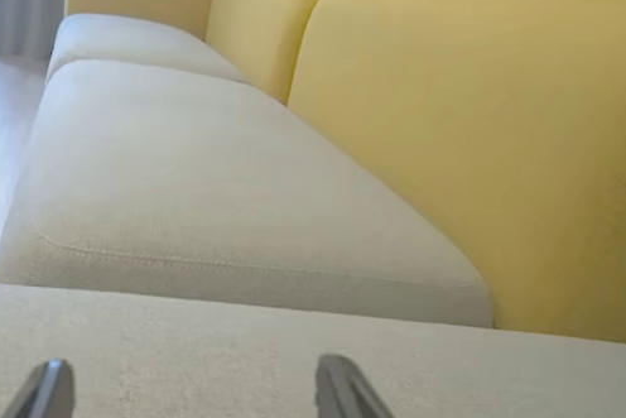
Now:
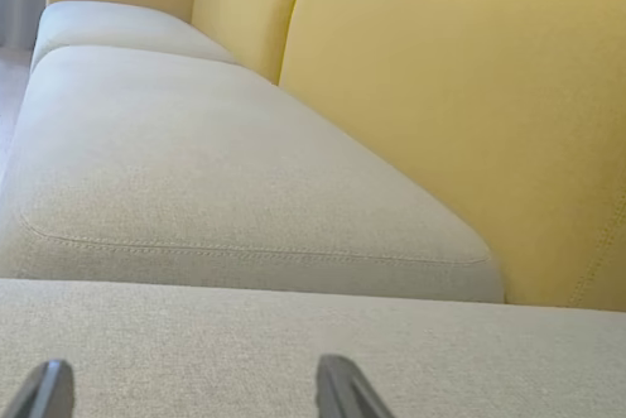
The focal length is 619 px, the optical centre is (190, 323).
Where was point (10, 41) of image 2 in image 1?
[27, 49]
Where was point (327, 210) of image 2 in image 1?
[324, 231]
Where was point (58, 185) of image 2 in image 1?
[68, 197]
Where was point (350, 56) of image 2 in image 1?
[356, 81]
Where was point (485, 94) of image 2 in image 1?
[482, 125]
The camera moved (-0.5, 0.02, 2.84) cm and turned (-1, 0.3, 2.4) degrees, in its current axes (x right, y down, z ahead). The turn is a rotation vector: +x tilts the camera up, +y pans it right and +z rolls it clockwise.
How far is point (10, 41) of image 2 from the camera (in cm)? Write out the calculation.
Same point in image 1: (27, 49)
Lens distortion: small
Corrected for the turn = (27, 49) rotated by (1, -0.3, -2.4) degrees = (11, 43)
Disparity in y = 43 - 41 = 2 px, too small to triangulate
Depth ~ 340.2 cm
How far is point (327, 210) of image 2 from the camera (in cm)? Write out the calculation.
Same point in image 1: (324, 231)
Lens distortion: small
Corrected for the turn = (324, 231) rotated by (1, -0.3, -2.4) degrees = (317, 215)
Disparity in x = 317 - 327 = -10 px
Pixels from centre = 317 - 190 = 127 px
Depth = (focal length * move right - pixels from centre * move ahead) / disparity = (619 * (-0.5) - 127 * 2.84) / (-10) = (-309.5 - 360.68) / (-10) = -670.18 / (-10) = 67.0 cm
